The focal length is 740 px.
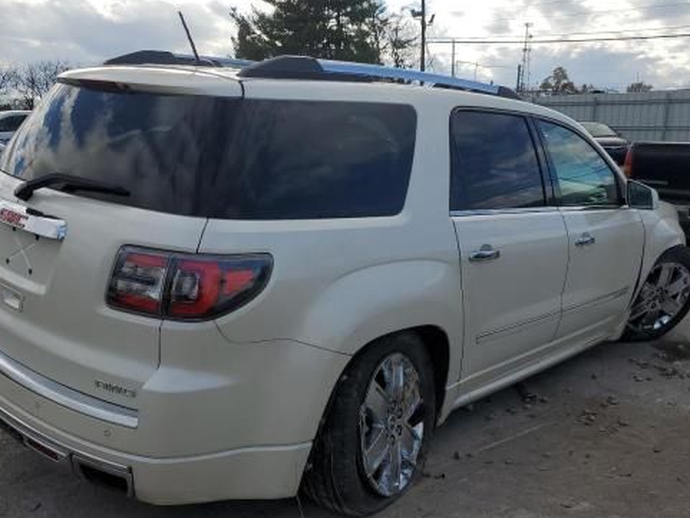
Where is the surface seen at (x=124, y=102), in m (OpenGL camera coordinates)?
(-0.82, 0.58, -2.78)

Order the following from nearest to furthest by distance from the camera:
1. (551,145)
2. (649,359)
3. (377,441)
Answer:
(377,441) → (551,145) → (649,359)

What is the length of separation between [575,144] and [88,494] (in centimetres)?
329

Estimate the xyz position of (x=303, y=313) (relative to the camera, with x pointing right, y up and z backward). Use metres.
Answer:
(-0.14, -0.19, -2.57)

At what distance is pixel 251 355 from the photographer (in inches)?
97.6

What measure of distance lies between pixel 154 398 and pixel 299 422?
54 cm

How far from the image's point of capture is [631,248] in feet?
15.9

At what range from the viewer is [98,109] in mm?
2865

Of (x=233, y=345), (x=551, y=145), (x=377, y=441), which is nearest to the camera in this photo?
(x=233, y=345)

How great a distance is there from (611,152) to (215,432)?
1669cm

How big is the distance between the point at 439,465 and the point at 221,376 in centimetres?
160

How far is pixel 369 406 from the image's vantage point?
9.81 ft

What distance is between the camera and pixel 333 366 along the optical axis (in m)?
2.68

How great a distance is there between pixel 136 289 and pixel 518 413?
2640 millimetres

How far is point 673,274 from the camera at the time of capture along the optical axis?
5647 millimetres

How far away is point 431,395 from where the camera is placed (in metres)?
3.36

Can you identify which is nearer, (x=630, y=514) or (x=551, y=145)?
(x=630, y=514)

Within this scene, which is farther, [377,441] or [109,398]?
[377,441]

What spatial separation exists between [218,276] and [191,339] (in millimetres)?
223

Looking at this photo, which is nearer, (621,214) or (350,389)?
(350,389)

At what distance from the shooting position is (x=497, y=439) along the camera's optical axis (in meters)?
3.94

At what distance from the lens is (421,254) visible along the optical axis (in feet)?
10.0

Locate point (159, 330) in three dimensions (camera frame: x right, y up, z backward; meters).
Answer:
(-0.60, -0.23, -2.39)
